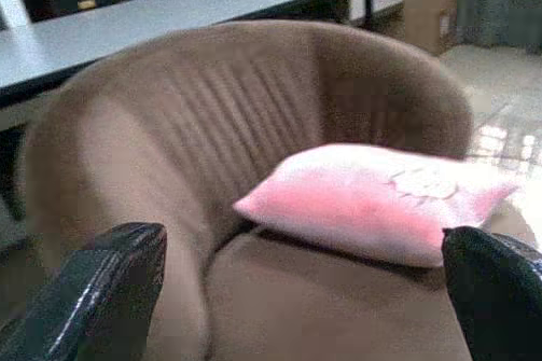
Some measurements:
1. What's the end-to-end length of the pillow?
~354 millimeters
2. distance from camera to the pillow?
~621 millimeters
